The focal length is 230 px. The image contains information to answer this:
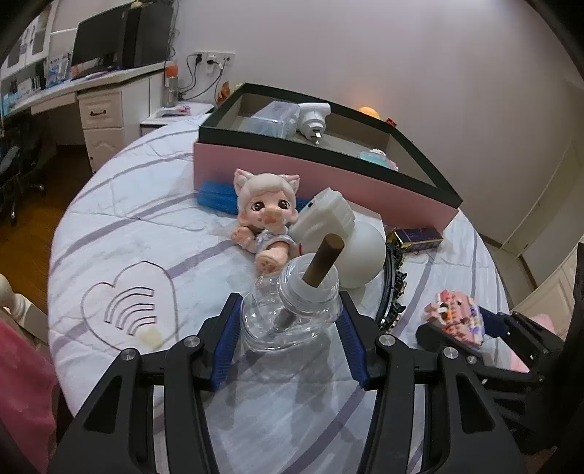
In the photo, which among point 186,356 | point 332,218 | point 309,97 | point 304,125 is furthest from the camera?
point 309,97

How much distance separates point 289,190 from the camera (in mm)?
143

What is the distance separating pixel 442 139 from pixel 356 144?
4.695 feet

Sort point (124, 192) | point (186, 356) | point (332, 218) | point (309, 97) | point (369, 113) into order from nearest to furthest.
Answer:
point (186, 356) < point (332, 218) < point (124, 192) < point (309, 97) < point (369, 113)

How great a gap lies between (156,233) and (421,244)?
23.6 cm

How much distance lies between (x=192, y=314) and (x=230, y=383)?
1.66 inches

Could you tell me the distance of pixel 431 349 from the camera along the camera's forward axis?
11.1cm

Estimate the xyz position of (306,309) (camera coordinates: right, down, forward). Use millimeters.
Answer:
(8, 28, 87)

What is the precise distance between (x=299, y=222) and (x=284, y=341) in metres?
0.066

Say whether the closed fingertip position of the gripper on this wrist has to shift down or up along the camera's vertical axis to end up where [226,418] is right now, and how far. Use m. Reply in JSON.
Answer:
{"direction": "down", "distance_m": 0.049}

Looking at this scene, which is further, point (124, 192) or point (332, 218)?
point (124, 192)

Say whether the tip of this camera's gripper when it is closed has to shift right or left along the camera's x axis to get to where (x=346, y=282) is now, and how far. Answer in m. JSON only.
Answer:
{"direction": "right", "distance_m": 0.038}

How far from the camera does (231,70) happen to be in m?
0.987

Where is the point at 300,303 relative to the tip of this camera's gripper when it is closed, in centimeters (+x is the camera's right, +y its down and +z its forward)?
(0.6, -1.0, -4.4)

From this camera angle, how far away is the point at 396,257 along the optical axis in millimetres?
174

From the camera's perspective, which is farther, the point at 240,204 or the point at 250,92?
the point at 250,92

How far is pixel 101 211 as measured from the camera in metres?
0.133

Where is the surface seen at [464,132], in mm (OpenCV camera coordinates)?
(1323, -799, 1129)

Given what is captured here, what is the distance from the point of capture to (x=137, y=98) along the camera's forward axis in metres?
0.726

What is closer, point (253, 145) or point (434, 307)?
point (434, 307)

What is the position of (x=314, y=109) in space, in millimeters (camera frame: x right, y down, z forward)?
(41, -188, 283)

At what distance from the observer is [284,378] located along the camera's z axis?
0.328 ft

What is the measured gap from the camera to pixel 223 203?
0.167 meters

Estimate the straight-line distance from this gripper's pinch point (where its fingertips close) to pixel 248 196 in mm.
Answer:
67

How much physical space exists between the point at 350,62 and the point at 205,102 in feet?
2.904

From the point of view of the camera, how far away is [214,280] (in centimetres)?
12.9

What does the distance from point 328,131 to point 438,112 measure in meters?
1.372
